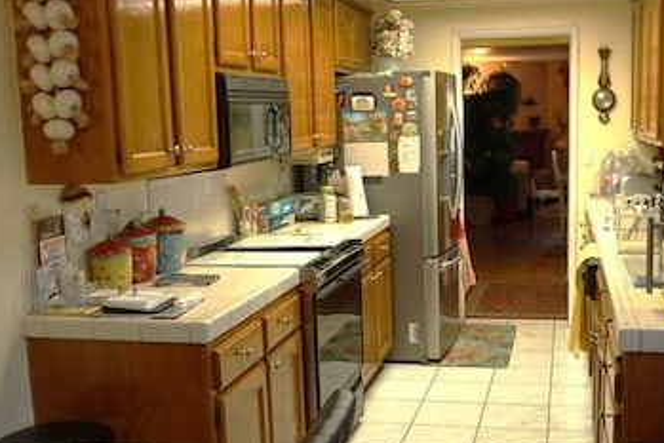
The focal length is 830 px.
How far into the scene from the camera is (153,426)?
8.94ft

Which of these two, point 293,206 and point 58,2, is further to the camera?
point 293,206

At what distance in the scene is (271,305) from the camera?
3.17 metres

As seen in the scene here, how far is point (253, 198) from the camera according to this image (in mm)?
4627

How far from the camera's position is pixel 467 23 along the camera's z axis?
571 centimetres

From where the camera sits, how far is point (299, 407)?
3484 mm

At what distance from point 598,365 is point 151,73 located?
2036 millimetres

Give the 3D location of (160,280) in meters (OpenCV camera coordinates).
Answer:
(-0.65, 0.23, 3.28)

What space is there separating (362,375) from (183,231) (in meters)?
1.34

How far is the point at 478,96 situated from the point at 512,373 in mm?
5526

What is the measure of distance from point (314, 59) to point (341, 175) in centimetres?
70

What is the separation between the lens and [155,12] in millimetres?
2959

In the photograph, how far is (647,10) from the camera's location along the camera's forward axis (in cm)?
450

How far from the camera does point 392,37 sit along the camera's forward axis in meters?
5.30

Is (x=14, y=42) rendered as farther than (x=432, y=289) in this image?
No

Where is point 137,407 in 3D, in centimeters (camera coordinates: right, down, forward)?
(-62, 60, 273)

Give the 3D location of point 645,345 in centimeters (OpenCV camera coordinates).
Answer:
(87, 34, 221)

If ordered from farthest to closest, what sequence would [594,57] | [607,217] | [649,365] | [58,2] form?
1. [594,57]
2. [607,217]
3. [58,2]
4. [649,365]

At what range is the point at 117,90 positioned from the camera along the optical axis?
106 inches

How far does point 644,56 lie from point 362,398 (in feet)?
8.16

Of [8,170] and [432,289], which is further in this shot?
[432,289]

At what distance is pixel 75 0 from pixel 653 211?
2.42 meters

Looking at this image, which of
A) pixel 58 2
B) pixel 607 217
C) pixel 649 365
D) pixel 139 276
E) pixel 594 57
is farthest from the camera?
pixel 594 57
